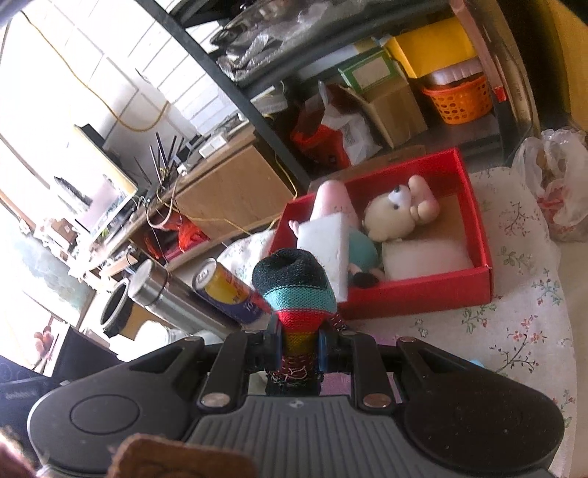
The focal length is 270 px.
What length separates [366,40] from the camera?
65.0 cm

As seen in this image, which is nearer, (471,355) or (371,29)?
(471,355)

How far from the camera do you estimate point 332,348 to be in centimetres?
9.1

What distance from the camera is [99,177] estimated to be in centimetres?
113.7

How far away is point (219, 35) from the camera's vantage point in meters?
0.407

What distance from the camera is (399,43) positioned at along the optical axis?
0.434 metres

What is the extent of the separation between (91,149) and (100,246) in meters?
0.788

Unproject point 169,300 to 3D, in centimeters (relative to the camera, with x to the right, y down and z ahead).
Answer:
(-17.1, 6.1, 34.1)

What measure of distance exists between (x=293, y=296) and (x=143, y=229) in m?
1.189

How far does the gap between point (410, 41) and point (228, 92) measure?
434mm

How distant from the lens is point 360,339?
0.089 m

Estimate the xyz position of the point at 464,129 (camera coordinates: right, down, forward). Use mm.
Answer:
(442, -328, 563)

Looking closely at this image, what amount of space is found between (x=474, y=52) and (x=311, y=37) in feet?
1.242

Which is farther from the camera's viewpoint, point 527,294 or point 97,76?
point 97,76

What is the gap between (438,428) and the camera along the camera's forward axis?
0.043 metres

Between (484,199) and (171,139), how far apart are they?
1.230 meters

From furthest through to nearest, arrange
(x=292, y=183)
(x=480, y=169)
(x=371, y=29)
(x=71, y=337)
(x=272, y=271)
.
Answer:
(x=71, y=337), (x=292, y=183), (x=480, y=169), (x=371, y=29), (x=272, y=271)

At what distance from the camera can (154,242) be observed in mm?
1135

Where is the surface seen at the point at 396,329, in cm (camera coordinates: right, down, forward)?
(11.2, 8.2, 28.3)

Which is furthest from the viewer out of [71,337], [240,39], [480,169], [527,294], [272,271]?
[71,337]

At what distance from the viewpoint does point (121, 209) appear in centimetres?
130.3

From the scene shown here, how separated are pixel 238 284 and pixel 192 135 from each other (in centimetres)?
96.3

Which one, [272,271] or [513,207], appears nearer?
[272,271]
